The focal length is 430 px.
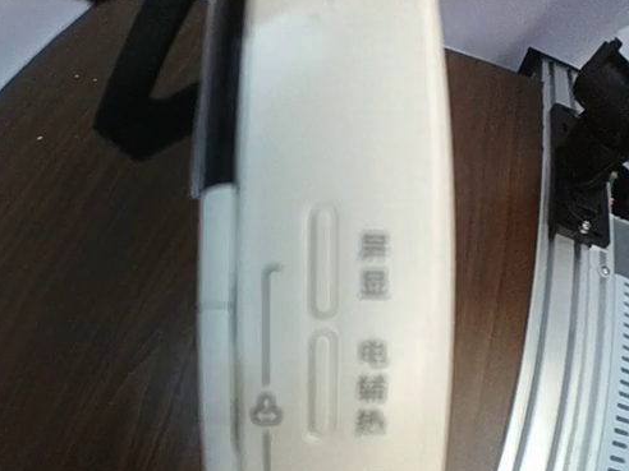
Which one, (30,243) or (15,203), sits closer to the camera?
(30,243)

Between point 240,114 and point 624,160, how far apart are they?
0.422 m

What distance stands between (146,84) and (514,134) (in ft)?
1.448

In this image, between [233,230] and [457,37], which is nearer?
[233,230]

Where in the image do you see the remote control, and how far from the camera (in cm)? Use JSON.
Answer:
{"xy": [327, 273], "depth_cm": 5.2}

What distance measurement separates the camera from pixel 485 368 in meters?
0.303

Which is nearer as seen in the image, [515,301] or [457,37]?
[515,301]

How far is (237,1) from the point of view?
2.27 inches

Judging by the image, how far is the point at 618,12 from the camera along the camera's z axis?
1.385 ft

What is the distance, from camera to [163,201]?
37.8 centimetres

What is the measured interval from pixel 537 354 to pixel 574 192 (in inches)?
7.13

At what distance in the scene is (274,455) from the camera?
0.163 ft

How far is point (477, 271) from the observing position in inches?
13.68

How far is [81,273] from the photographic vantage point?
1.105 feet

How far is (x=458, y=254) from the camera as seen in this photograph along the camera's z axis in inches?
13.97

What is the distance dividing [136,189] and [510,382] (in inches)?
14.50

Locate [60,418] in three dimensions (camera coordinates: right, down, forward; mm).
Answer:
(-197, 137, 271)

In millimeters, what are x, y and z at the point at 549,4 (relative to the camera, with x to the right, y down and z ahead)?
(306, -311, 458)
